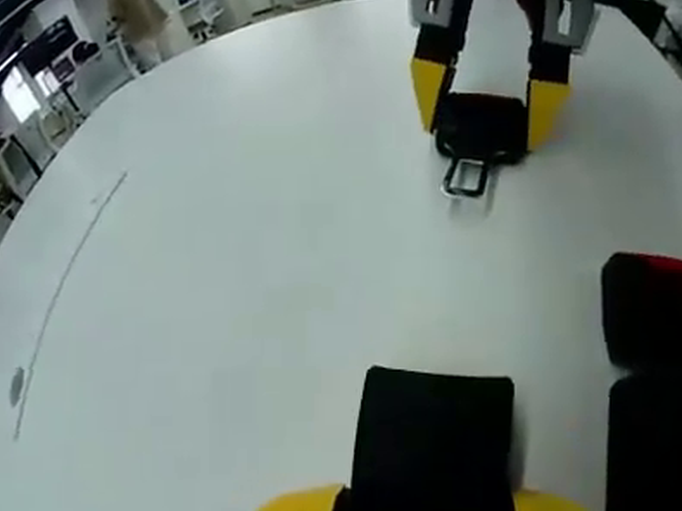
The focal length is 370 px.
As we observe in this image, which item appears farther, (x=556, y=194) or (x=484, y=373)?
(x=556, y=194)

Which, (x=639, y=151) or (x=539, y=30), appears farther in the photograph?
(x=639, y=151)

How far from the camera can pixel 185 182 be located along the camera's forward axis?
11.28 inches

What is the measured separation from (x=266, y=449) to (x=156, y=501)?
3.16 inches

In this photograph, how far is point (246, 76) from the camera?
39.1 centimetres

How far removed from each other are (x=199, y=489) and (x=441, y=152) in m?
0.228

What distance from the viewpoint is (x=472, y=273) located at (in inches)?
6.44

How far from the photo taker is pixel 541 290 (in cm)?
14.8

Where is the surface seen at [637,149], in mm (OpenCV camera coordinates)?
(194, -83, 180)

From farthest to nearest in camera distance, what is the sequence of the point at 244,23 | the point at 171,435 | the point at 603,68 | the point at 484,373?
the point at 244,23, the point at 603,68, the point at 171,435, the point at 484,373

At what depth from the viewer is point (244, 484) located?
0.454 ft

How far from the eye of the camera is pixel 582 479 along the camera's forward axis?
0.098 metres

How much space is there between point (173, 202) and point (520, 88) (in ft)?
0.944

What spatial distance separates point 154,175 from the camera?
1.044 feet

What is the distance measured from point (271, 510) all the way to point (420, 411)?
0.055 meters

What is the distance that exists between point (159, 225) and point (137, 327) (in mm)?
86

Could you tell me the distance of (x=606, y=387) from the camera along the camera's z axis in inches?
4.50

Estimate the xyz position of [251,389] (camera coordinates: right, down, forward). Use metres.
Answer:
(-0.045, 0.062, 0.164)

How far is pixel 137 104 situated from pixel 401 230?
0.553 m

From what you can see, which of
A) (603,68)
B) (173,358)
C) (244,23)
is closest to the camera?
(173,358)

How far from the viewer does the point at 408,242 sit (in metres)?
0.184

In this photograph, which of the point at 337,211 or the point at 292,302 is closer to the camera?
the point at 292,302

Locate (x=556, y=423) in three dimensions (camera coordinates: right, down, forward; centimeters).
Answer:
(8.4, 6.6, 11.4)
